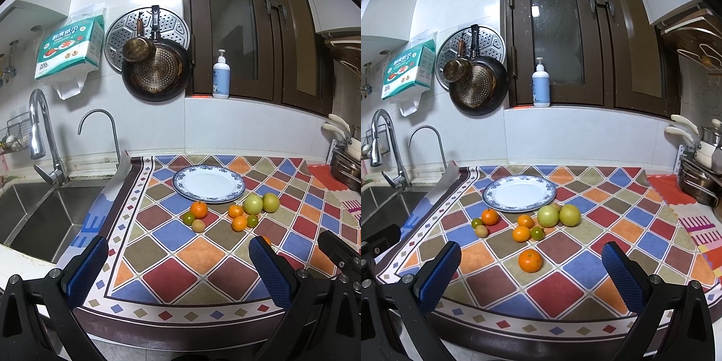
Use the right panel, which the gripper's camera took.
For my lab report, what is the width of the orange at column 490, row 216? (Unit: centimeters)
4.1 centimeters
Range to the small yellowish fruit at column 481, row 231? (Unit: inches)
13.9 inches
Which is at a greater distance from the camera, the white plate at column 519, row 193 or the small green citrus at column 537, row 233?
the white plate
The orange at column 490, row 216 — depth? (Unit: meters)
0.385 meters
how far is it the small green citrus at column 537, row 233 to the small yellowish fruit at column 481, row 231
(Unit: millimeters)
120 millimeters
